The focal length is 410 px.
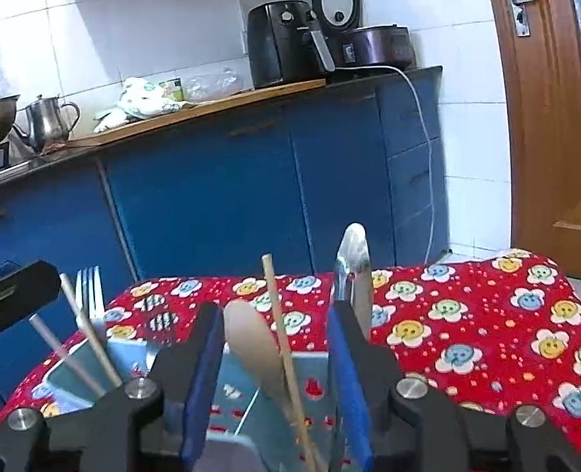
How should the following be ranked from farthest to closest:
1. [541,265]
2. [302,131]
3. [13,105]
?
[302,131] > [13,105] > [541,265]

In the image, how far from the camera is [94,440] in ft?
0.203

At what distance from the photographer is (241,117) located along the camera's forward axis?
87.9cm

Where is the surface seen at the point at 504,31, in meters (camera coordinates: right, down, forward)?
(0.733, -0.675, 1.103)

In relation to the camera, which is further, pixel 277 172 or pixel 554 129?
pixel 554 129

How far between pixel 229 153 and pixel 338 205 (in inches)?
15.73

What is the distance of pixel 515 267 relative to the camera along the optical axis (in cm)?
41.3

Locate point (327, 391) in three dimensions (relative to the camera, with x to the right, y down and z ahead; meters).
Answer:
(0.021, 0.087, 0.214)

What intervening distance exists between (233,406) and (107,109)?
1145 mm

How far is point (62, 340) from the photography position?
0.696 m

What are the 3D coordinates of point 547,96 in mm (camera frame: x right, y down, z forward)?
(861, -444, 1089)

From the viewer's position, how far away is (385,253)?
1358mm

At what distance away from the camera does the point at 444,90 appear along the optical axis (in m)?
1.403

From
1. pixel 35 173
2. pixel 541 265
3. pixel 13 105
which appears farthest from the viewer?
pixel 13 105

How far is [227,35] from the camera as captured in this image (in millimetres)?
1347

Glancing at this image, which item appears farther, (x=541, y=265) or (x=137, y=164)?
(x=137, y=164)

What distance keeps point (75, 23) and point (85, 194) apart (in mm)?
712

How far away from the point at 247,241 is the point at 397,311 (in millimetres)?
606

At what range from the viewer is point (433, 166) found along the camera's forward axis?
1469 mm

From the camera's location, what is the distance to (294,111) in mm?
983

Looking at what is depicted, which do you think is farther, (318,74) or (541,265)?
(318,74)

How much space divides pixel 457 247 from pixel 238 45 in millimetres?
1218

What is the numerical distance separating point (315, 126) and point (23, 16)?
94.7 centimetres
